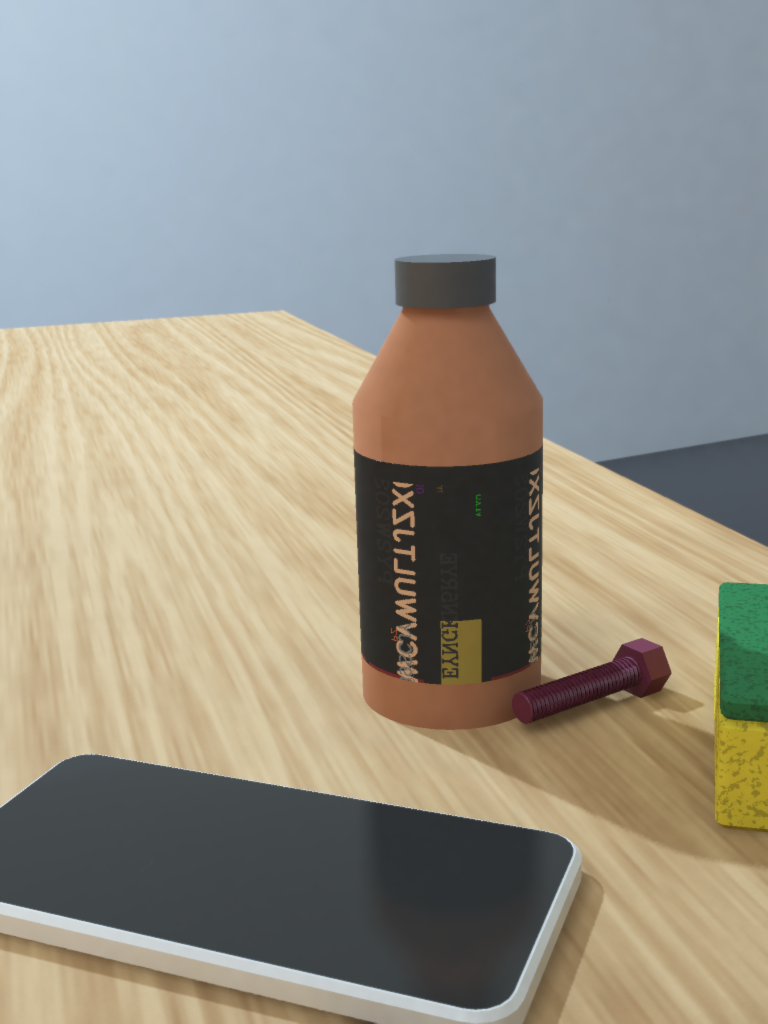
Straight-line distance, point [508, 317] to the bolt seen at [625, 673]: 3853 mm.
From the viewpoint of this photo, the bottle seen at [448, 505] is 354 mm away.
Straight-line distance, point [366, 947] to the bottle seen at [448, 505]: 135 mm.
The estimated distance from point [281, 95] to point [195, 703] is 3473 mm.
The bolt seen at [625, 673] has a depth from the camera of 385 mm.
Along the camera's viewing axis, point [508, 317] is 4157 mm out.
